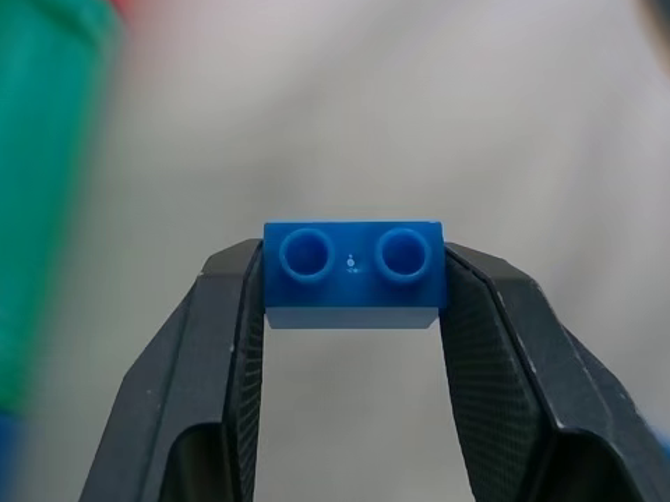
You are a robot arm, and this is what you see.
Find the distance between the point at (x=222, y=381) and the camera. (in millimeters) The camera is 62 millimeters from the point at (x=222, y=381).
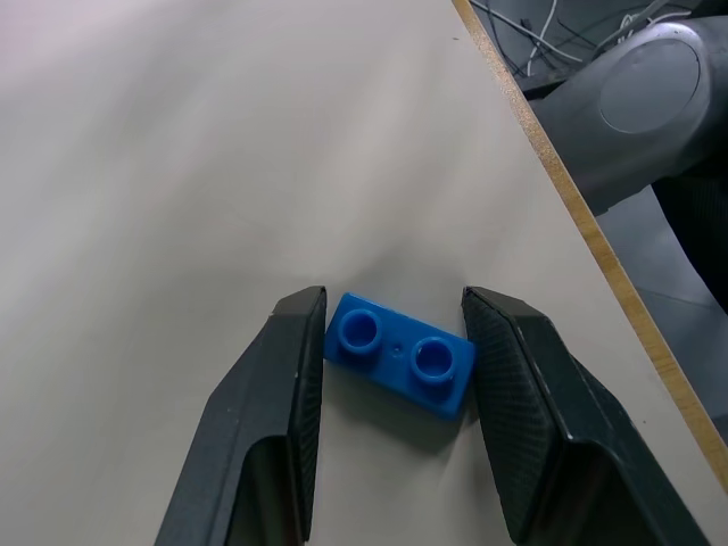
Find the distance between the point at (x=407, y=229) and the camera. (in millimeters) The camera is 114 millimeters from the point at (x=407, y=229).
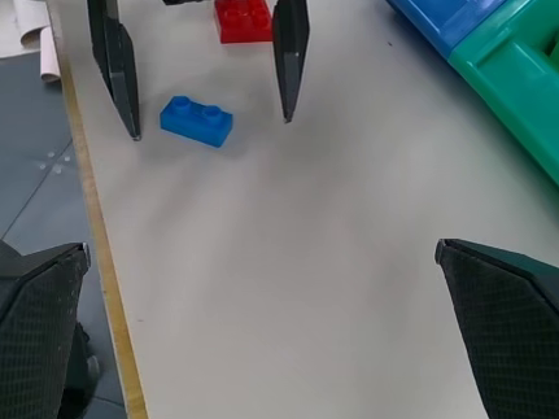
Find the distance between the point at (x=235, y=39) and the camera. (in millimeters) The camera is 294 millimeters from the point at (x=235, y=39).
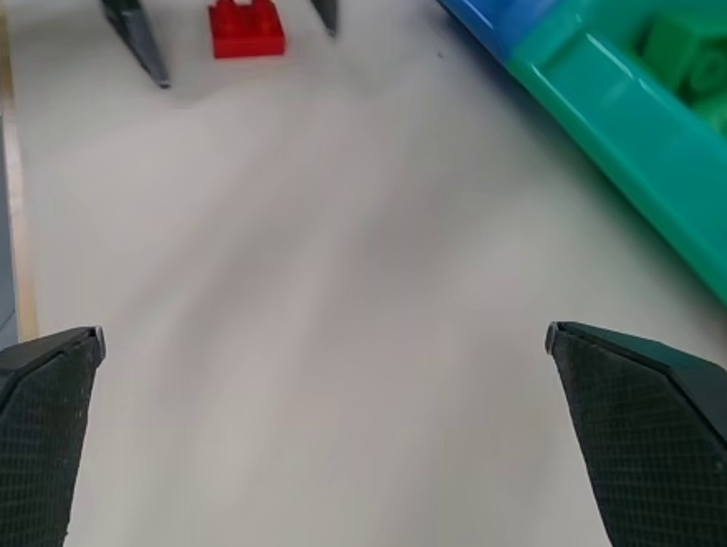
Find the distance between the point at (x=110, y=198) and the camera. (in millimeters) The camera is 225 millimeters from the point at (x=110, y=198).
